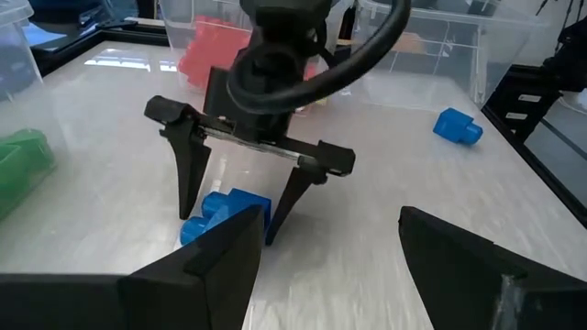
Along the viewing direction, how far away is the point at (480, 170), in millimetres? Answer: 377mm.
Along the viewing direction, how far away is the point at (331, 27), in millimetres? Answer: 363mm.
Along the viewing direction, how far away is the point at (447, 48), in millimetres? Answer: 411mm.
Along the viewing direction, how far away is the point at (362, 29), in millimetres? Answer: 408mm.
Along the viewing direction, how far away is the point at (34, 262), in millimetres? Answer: 230mm.
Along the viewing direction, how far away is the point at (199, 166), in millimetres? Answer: 270mm.
